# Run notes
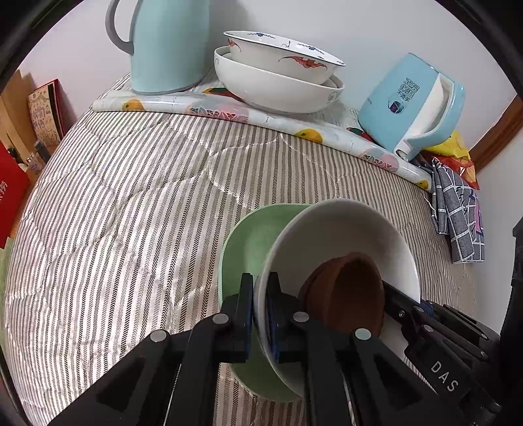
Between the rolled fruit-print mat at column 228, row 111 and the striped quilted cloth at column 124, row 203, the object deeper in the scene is the rolled fruit-print mat.
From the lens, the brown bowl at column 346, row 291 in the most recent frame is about 121 mm away.
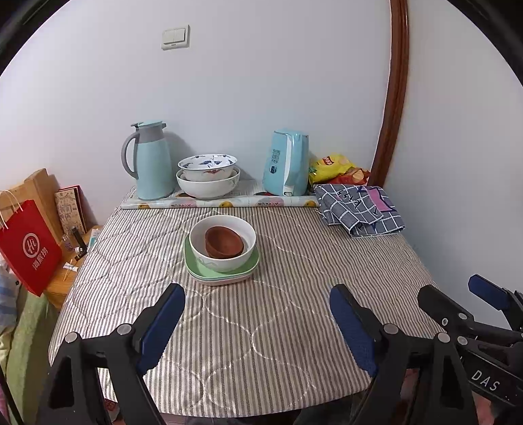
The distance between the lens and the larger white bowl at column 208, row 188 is 547 mm.
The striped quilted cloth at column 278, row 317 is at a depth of 318 mm.
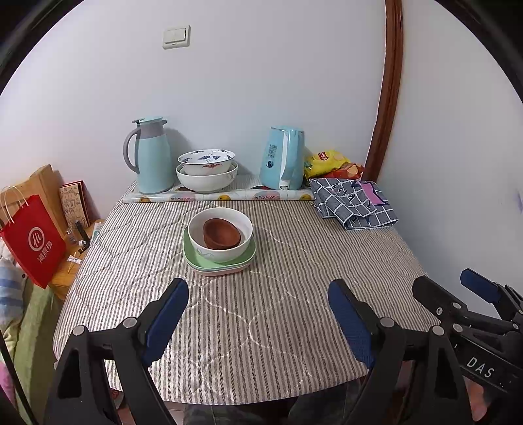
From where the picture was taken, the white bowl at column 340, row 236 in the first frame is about 133 mm away.
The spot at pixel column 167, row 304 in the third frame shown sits 85 mm from the camera.
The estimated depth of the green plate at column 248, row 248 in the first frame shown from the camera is 133 mm.
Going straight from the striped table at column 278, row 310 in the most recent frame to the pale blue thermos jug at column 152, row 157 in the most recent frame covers 536 mm.
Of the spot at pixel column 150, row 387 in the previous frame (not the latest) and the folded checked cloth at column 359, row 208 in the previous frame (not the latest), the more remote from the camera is the folded checked cloth at column 359, row 208 in the previous frame (not the latest).
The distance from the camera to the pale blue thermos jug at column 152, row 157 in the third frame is 517 mm.
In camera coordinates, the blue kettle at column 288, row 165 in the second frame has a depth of 585 mm.
